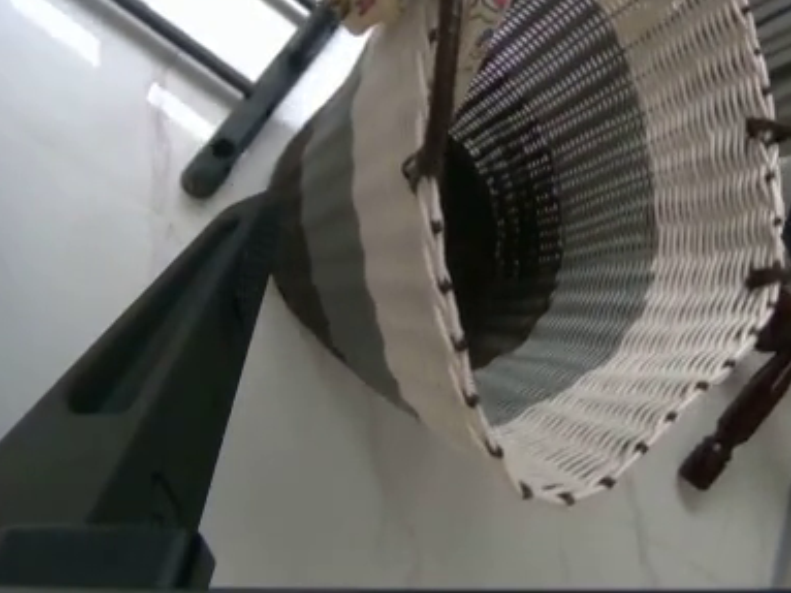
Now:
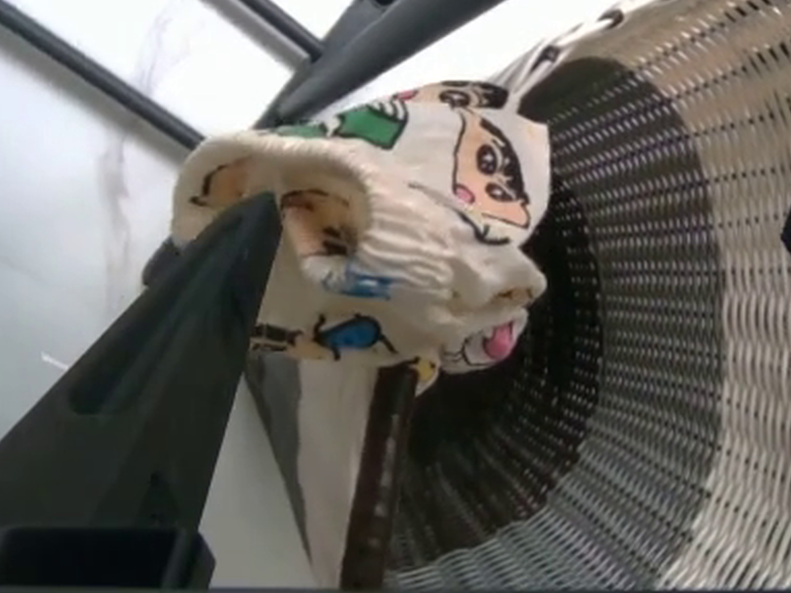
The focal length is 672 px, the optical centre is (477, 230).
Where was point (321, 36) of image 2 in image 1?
out of view
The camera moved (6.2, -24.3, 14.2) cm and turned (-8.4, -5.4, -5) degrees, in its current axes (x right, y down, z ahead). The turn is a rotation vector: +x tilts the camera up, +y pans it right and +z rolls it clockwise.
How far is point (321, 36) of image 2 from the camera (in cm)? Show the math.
Match in image 1: out of view, so can't triangulate
Estimated depth: about 70.8 cm
